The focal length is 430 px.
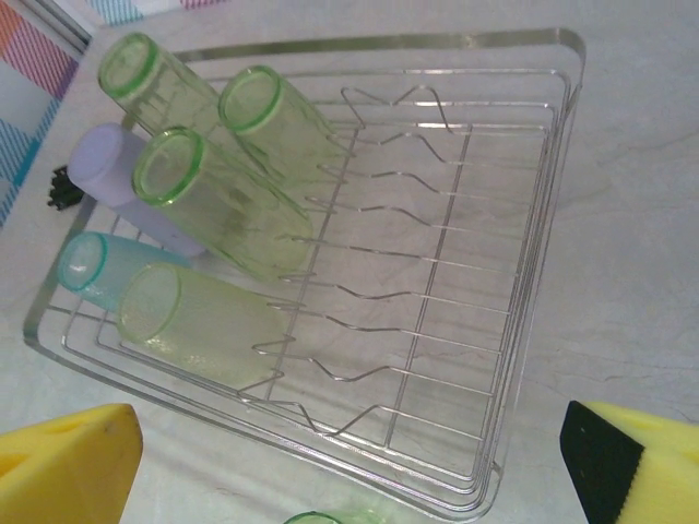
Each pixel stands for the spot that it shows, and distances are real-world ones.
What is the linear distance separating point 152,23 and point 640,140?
709mm

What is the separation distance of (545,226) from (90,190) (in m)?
0.368

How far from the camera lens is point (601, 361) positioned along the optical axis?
301 millimetres

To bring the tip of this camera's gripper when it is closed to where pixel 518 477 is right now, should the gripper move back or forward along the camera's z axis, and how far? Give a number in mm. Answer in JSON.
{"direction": "forward", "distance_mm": 203}

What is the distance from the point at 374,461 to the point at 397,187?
0.794ft

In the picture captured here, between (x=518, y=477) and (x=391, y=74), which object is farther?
(x=391, y=74)

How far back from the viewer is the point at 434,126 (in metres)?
0.418

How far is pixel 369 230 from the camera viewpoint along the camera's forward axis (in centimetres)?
40.6

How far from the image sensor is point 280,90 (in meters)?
0.347

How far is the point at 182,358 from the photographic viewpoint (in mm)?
296

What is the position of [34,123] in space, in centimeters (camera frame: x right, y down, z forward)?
(-53.4, -24.1, 73.2)

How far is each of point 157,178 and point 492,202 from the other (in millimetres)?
267

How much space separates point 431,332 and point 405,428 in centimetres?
7.8

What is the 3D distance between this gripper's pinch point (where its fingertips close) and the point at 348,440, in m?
0.276

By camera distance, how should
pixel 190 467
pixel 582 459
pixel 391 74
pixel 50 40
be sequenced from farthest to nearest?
1. pixel 50 40
2. pixel 391 74
3. pixel 190 467
4. pixel 582 459

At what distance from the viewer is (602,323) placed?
0.309 m

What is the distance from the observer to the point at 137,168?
29.9 centimetres

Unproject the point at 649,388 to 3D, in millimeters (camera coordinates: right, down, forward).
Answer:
(205, 84, 285)

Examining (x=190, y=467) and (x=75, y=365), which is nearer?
(x=190, y=467)

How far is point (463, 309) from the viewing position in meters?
0.349

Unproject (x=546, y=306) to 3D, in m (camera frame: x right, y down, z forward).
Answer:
(0.155, 0.033, 0.326)

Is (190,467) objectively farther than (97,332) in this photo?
No

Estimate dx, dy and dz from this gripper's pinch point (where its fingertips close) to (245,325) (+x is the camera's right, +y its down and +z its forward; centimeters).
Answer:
(-7.5, 1.1, 22.6)

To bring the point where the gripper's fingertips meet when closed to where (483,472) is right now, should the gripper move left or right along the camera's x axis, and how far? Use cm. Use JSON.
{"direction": "right", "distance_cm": 9.8}

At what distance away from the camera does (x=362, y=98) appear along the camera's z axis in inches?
18.32

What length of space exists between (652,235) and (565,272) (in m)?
0.066

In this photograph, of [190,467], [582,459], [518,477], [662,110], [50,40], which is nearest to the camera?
[582,459]
